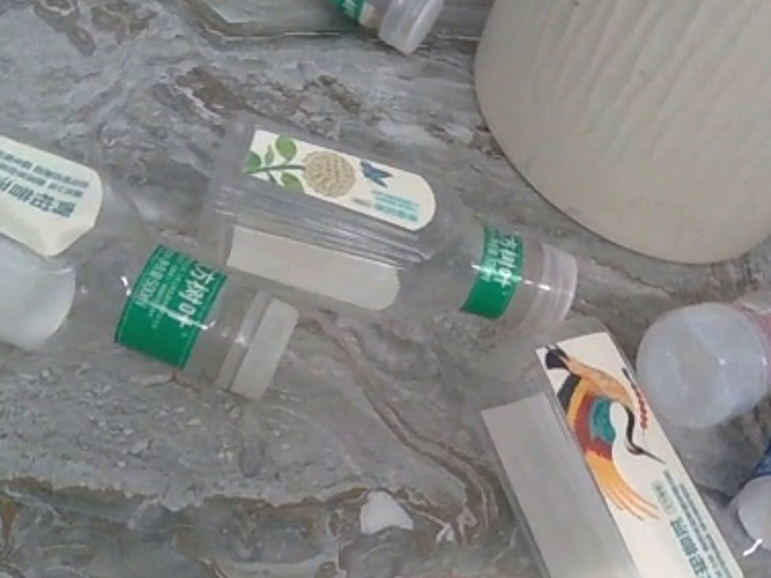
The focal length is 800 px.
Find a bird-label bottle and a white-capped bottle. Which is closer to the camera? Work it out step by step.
Bird-label bottle: at (635, 554), depth ≈ 28.3 cm
White-capped bottle: at (339, 227), depth ≈ 31.7 cm
Comparison: 28.3 < 31.7
Answer: bird-label bottle
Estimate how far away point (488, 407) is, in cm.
36.7
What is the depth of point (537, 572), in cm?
33.5
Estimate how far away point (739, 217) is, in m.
0.43
